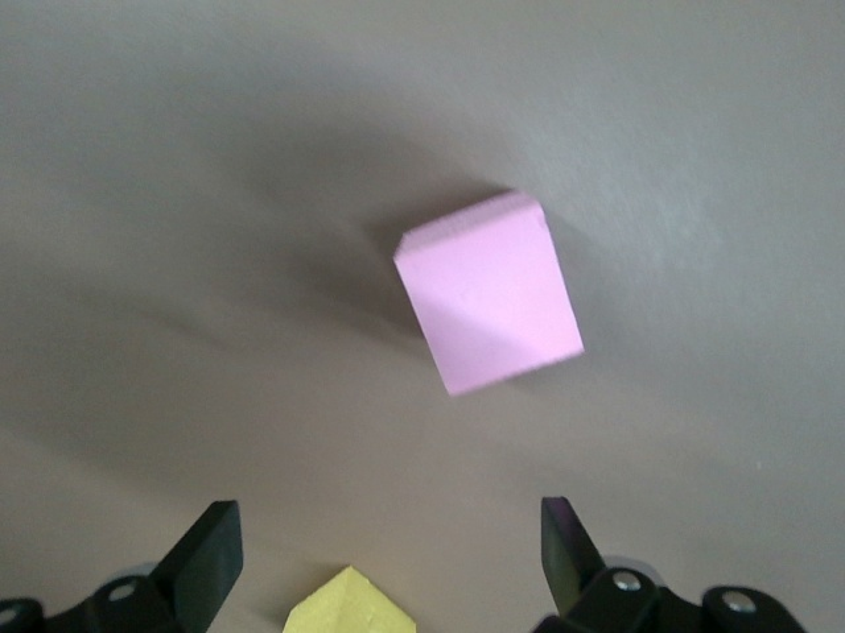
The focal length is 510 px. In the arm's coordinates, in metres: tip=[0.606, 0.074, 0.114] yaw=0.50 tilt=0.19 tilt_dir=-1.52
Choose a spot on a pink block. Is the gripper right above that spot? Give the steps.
Pink block: at (479, 269)
Where the gripper would land: (421, 368)
Error right in the picture ≈ 0.029 m
Error up in the picture ≈ 0.065 m
Picture right, in the arm's axes = (cos(yaw), sin(yaw)) = (cos(0.50), sin(0.50)) = (0.878, 0.479)
Picture up, in the arm's axes = (-sin(yaw), cos(yaw)) = (-0.479, 0.878)
Move = error right × picture right + error up × picture up = 0.029 × (0.878, 0.479) + 0.065 × (-0.479, 0.878) = (-0.006, 0.071) m
Goal = tip + move = (0.606, 0.074) + (-0.006, 0.071) = (0.600, 0.145) m
Distance to move = √((-0.006)² + 0.071²) = 0.071 m
Lined up (within 0.02 m)? 0.071 ≥ 0.02, so no
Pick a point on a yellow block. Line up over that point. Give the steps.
Yellow block: at (347, 605)
Where the gripper would land: (421, 368)
Error right in the picture ≈ -0.042 m
Error up in the picture ≈ -0.140 m
Picture right, in the arm's axes = (cos(yaw), sin(yaw)) = (cos(0.50), sin(0.50)) = (0.878, 0.479)
Picture up, in the arm's axes = (-sin(yaw), cos(yaw)) = (-0.479, 0.878)
Move = error right × picture right + error up × picture up = -0.042 × (0.878, 0.479) + (-0.140) × (-0.479, 0.878) = (0.030, -0.143) m
Goal = tip + move = (0.606, 0.074) + (0.030, -0.143) = (0.636, -0.069) m
Distance to move = √(0.030² + (-0.143)²) = 0.146 m
Lined up before the move (within 0.02 m)? 0.146 ≥ 0.02, so no
